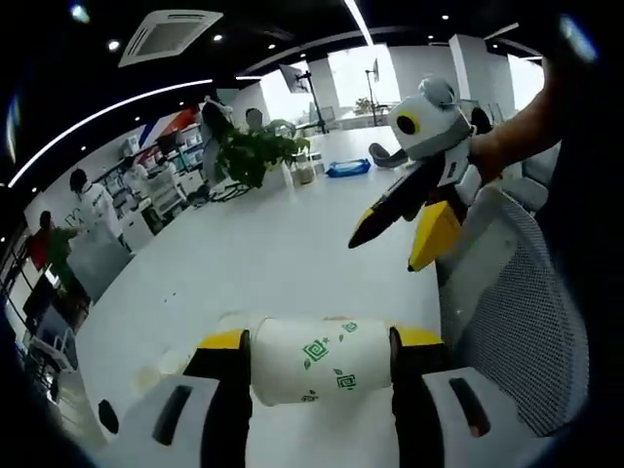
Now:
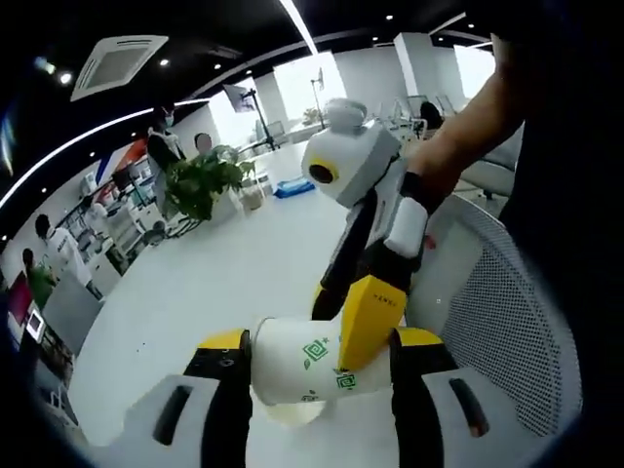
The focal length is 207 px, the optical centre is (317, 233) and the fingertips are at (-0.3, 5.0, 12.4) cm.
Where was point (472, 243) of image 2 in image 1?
[508, 237]
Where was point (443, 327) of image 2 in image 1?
[469, 320]
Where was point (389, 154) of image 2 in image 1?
[462, 133]
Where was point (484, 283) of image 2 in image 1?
[514, 277]
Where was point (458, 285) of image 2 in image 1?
[490, 279]
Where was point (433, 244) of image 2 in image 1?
[471, 237]
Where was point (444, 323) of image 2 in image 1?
[471, 316]
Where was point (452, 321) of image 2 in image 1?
[480, 314]
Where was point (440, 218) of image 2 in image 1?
[482, 209]
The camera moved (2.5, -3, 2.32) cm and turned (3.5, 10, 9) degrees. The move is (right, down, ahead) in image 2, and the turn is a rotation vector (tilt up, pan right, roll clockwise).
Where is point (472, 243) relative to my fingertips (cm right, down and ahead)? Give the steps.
In image 1: (508, 237)
Lens distortion: too large to triangulate
Depth by eye ≈ 20.6 cm
Right of the camera ≈ 19.5 cm
Down from the camera ≈ 1.2 cm
Offset = (right, down, depth) − fingertips = (19.5, 1.2, 20.6) − (-0.3, 5.0, 12.4) = (19.8, -3.8, 8.2) cm
Would the fingertips close on that exact spot? no
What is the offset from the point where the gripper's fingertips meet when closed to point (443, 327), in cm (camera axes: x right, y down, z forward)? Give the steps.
In image 1: (469, 320)
Lens distortion: too large to triangulate
Depth by eye ≈ 23.5 cm
Right of the camera ≈ 18.2 cm
Down from the camera ≈ 13.5 cm
Offset = (right, down, depth) − fingertips = (18.2, 13.5, 23.5) − (-0.3, 5.0, 12.4) = (18.5, 8.5, 11.1) cm
Would the fingertips close on that exact spot? no
